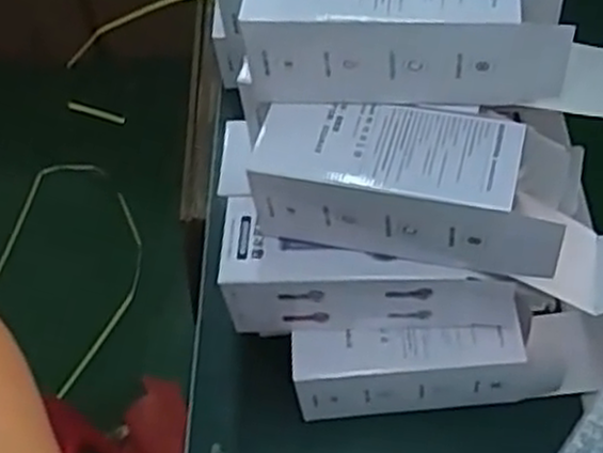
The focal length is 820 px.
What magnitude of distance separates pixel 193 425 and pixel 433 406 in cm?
17.9

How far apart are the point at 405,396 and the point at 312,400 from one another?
6.7 centimetres

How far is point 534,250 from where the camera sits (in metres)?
0.482

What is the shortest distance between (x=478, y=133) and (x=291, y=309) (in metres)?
0.175

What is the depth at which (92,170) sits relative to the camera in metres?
1.784

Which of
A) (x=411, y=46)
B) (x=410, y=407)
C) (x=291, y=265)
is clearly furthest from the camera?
(x=410, y=407)

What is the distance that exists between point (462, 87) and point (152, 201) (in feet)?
4.517

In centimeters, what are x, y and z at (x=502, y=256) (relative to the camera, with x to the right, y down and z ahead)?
(12.3, 1.9, 49.7)

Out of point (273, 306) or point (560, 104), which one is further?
point (273, 306)

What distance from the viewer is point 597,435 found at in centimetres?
52.3

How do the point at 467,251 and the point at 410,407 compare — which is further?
the point at 410,407

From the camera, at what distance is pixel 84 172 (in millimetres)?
1788

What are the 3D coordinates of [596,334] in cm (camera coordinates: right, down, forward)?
(23.0, 8.5, 63.5)

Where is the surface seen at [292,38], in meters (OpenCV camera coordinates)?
(-0.005, -0.110, 0.480)

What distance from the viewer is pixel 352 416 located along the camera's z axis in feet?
2.032

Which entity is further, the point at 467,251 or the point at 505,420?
the point at 505,420

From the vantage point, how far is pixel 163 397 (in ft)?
4.060

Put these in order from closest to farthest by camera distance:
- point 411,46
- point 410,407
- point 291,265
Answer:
point 411,46 < point 291,265 < point 410,407

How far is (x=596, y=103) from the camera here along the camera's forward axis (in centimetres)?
49.5

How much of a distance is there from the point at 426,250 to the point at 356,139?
0.279ft

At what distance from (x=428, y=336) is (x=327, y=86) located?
19.0 cm

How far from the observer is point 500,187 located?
0.472m

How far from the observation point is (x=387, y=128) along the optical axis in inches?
19.92
